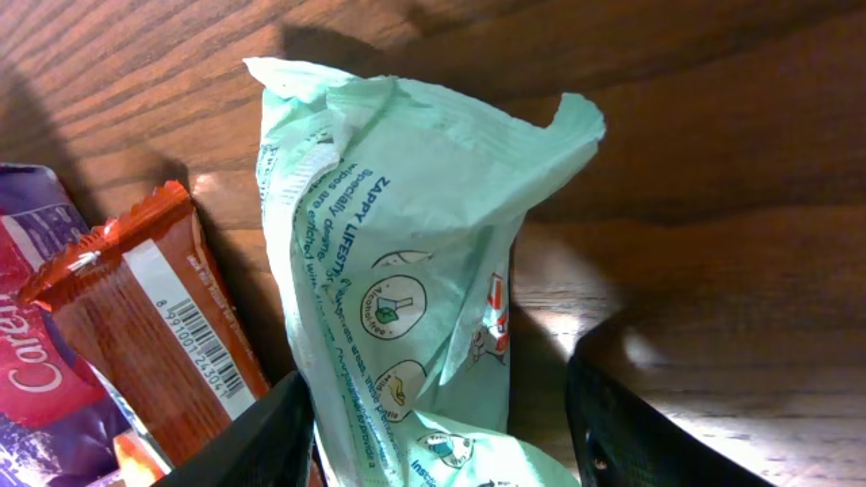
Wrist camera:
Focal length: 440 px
Which of the two, the red-orange packet located at (x=130, y=290) or the green packet located at (x=403, y=175), is closer to the fingers of the gripper?
green packet
